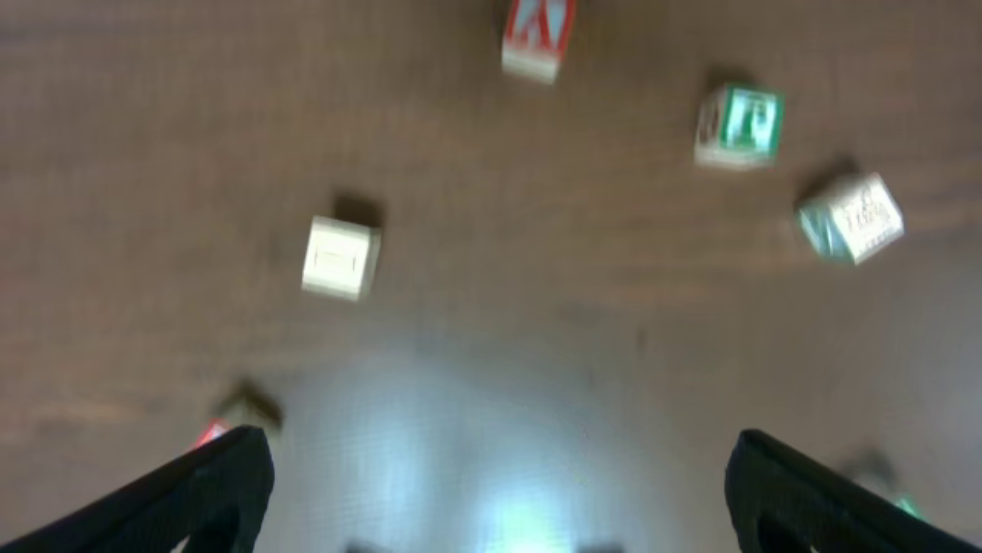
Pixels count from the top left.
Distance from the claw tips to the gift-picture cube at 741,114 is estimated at 226 millimeters.
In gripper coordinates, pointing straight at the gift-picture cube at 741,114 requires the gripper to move up.
